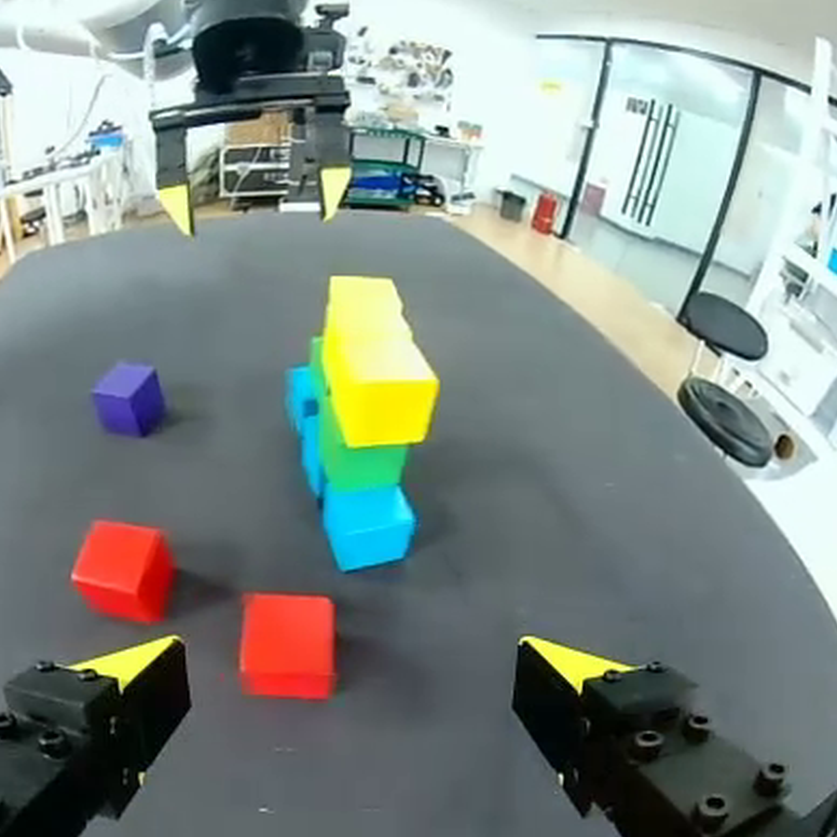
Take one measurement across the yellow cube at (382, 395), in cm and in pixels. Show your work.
True size ≈ 4.0 cm
Endpoints: (382, 337), (382, 445)
Size in pixels = 445 - 337 = 108 px
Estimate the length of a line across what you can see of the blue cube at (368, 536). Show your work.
True size ≈ 3.4 cm
Endpoints: (367, 491), (370, 567)
Size in pixels = sqrt((370 - 367)^2 + (567 - 491)^2) = 76 px
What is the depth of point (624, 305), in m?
2.722
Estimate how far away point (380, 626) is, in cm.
18.4
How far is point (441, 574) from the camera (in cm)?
20.4
